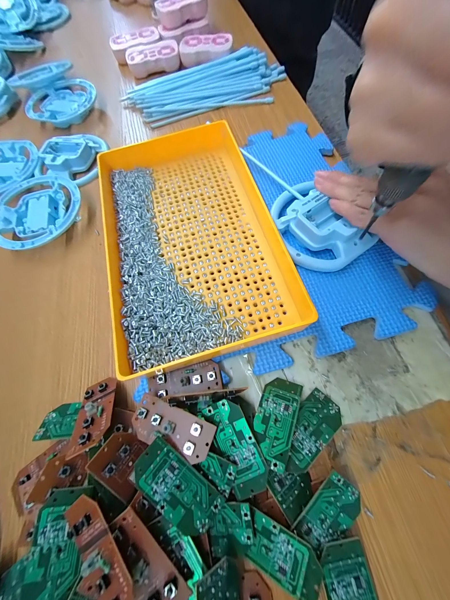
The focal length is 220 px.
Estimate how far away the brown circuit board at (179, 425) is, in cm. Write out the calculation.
Edges: (134, 412), (209, 448)
Actual size: about 5.9 cm
Size in the image = sqrt((209 - 134)^2 + (448 - 412)^2) = 83 px
Depth = focal length * actual size / size in the image = 220 * 5.9 / 83 = 15.6 cm
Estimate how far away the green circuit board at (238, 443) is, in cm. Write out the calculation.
Edges: (217, 401), (256, 494)
Actual size: about 7.0 cm
Size in the image = sqrt((256 - 217)^2 + (494 - 401)^2) = 101 px
Depth = focal length * actual size / size in the image = 220 * 7.0 / 101 = 15.2 cm
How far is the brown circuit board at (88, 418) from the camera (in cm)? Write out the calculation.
Edges: (115, 378), (66, 458)
Actual size: about 7.2 cm
Size in the image = sqrt((115 - 66)^2 + (458 - 378)^2) = 94 px
Depth = focal length * actual size / size in the image = 220 * 7.2 / 94 = 16.9 cm
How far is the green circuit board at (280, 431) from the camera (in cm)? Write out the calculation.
Edges: (291, 382), (271, 470)
Actual size: about 6.8 cm
Size in the image = sqrt((291 - 271)^2 + (470 - 382)^2) = 90 px
Depth = focal length * actual size / size in the image = 220 * 6.8 / 90 = 16.6 cm
